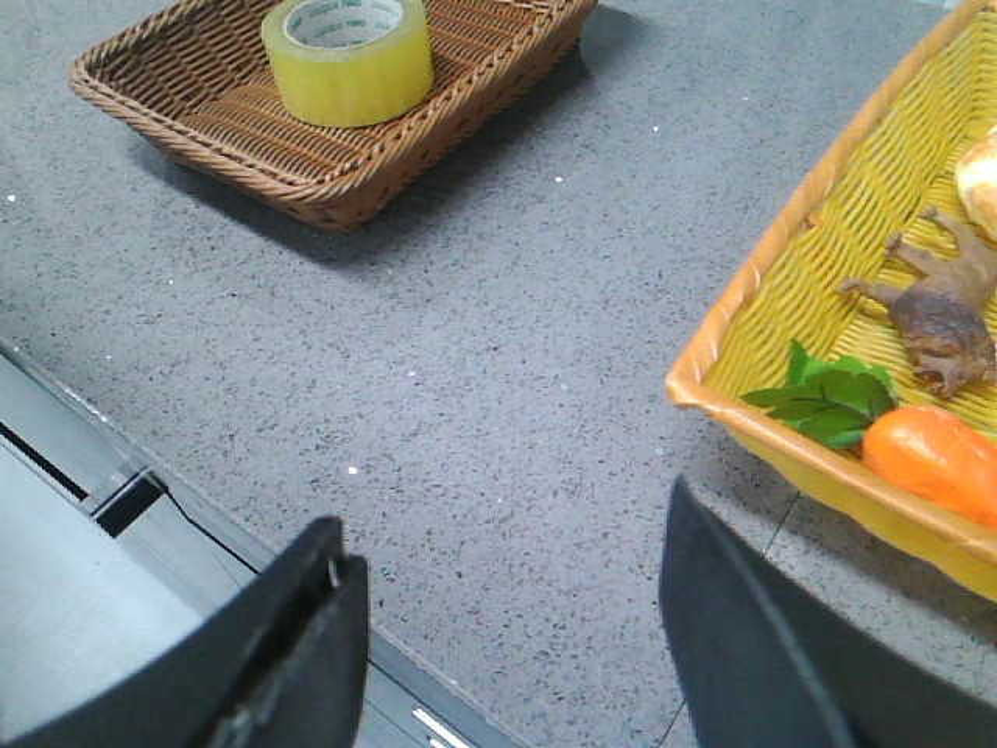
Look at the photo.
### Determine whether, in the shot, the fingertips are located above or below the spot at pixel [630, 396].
Below.

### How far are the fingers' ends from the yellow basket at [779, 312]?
27.3 cm.

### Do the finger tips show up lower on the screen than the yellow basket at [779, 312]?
Yes.

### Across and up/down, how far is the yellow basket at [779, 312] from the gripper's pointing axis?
12.6 cm to the right and 3.4 cm down.

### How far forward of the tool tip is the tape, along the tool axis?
42.6 cm.

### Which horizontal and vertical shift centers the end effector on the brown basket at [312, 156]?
12.7 cm to the left and 1.6 cm up.

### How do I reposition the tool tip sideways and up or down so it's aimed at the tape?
9.8 cm to the left and 7.8 cm up.

